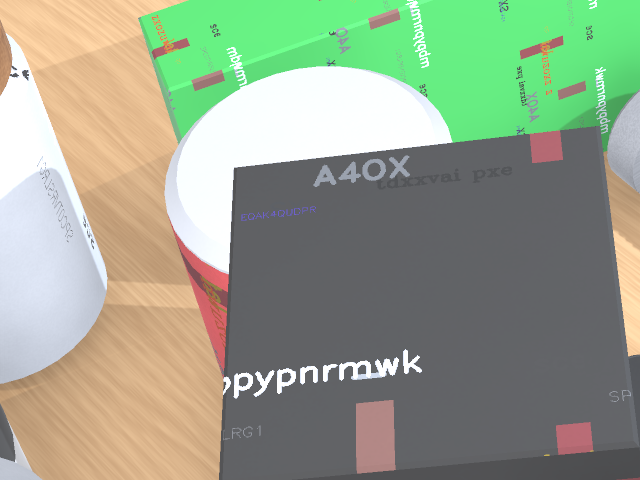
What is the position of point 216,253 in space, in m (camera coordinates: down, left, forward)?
(0.003, 0.025, 0.486)

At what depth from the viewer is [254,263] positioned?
1.186 feet

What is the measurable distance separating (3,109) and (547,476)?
10.41 inches

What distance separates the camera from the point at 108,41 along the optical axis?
2.331 ft

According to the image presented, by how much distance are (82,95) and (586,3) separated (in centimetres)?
19.5

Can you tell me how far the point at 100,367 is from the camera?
61.1 cm

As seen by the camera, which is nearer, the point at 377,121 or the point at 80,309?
the point at 377,121

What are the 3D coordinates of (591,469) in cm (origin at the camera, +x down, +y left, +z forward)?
(3.8, -4.4, 32.7)

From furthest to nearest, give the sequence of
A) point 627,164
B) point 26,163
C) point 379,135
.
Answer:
point 627,164
point 26,163
point 379,135

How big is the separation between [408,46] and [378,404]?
255mm

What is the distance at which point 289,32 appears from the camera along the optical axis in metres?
0.567

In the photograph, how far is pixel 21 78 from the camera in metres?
0.558

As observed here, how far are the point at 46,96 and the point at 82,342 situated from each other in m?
0.115

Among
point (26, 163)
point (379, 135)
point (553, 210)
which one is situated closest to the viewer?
point (553, 210)

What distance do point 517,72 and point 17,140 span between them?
0.496 feet

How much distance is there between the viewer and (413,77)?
58.5cm

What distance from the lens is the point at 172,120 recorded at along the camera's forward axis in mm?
599

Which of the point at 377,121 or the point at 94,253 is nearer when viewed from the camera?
the point at 377,121

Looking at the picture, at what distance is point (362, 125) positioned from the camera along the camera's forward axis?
0.504m

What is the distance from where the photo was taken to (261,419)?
1.109ft

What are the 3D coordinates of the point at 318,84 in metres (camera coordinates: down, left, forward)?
(-0.040, 0.000, 0.517)
